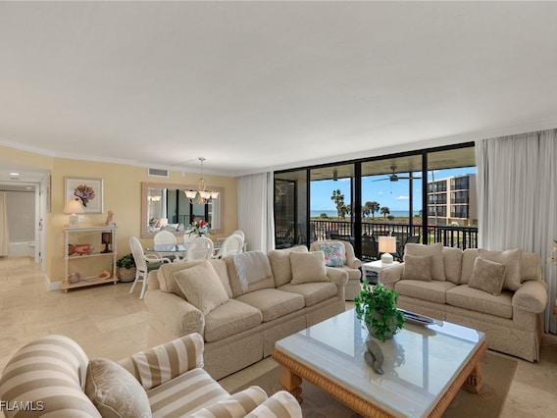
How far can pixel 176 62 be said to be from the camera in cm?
195

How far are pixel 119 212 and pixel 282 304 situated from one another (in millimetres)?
4442

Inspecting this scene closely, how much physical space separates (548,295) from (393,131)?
2632mm

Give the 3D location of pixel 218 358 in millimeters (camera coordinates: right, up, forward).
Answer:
(-500, -1257, 2381)

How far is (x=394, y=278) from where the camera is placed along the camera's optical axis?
3.57 metres

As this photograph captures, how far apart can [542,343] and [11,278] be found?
8740mm

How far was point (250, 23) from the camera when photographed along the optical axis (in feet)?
5.00

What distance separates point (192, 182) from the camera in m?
6.86

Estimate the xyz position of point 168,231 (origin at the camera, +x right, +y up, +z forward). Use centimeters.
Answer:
(-241, -49, 629)

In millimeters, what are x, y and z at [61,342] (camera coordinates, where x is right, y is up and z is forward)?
(-885, -548, 1187)

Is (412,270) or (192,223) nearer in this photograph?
(412,270)

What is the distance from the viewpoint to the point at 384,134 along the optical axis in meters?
3.71

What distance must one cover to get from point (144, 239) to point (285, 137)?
4017mm

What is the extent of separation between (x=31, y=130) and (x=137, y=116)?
1.69 m

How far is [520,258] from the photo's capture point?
300 cm

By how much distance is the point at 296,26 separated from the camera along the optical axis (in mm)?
1537

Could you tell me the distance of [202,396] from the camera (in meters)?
1.46

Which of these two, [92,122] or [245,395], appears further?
[92,122]

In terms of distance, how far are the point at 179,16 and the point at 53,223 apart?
5.12 m

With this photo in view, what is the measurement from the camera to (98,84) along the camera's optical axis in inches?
91.5

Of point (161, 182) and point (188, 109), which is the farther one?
point (161, 182)

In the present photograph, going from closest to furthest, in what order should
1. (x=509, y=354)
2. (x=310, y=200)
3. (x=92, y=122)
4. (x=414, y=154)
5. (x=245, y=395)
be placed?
(x=245, y=395)
(x=509, y=354)
(x=92, y=122)
(x=414, y=154)
(x=310, y=200)

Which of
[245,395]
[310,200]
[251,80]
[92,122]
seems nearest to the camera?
[245,395]
